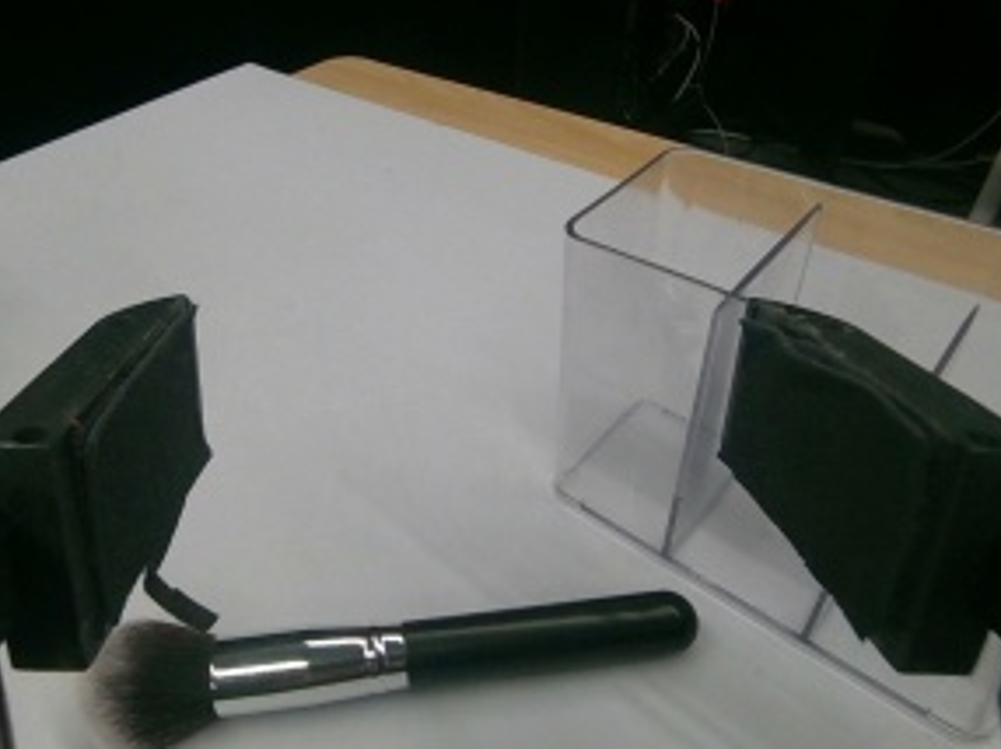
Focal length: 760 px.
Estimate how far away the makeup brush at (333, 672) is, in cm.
20.7
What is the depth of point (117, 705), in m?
0.202
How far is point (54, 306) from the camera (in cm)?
35.9
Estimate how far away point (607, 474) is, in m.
0.228
